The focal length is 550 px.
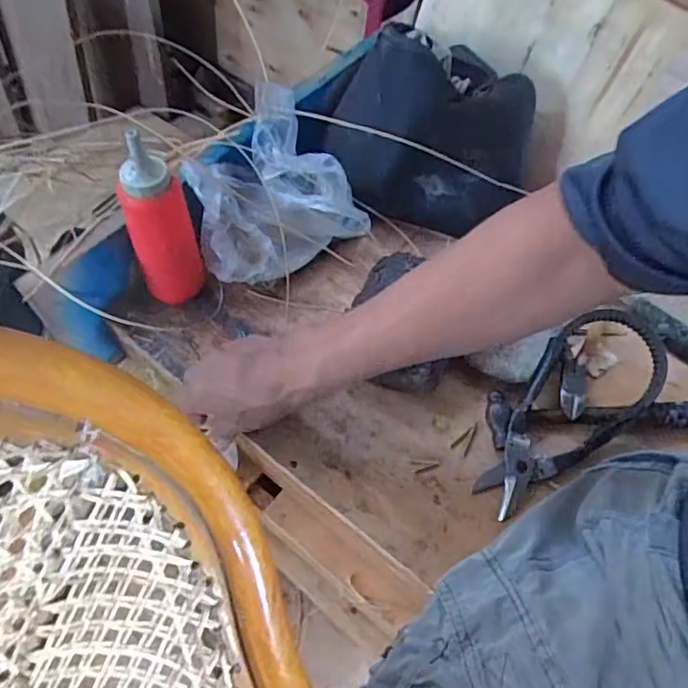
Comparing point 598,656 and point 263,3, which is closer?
point 598,656

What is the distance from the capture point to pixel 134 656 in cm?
28.6

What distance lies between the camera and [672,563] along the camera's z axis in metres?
0.312

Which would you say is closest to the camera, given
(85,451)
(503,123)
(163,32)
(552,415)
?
(85,451)

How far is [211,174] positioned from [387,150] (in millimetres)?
164

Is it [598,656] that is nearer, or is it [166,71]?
[598,656]

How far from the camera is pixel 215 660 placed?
0.301 metres

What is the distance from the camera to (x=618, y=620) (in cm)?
30.7

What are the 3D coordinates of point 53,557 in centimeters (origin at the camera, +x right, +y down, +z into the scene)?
(-12.4, 9.1, 23.7)

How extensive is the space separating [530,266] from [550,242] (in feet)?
0.054

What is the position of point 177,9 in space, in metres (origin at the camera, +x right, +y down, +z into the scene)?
(-0.299, -0.600, 0.990)

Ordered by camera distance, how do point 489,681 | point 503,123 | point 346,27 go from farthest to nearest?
1. point 346,27
2. point 503,123
3. point 489,681

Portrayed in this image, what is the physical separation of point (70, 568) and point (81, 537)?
1.5 centimetres

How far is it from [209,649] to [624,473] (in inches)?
12.76

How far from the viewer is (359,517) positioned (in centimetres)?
44.5

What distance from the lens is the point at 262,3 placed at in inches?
37.33

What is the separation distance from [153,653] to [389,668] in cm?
16.2

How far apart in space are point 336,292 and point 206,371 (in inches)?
7.71

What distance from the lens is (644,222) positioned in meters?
0.250

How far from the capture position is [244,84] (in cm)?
107.6

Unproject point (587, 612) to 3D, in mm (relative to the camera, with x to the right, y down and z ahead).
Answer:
(142, 157, 322)

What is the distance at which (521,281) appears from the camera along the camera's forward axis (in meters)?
0.314

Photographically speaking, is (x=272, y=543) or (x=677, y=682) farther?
(x=272, y=543)
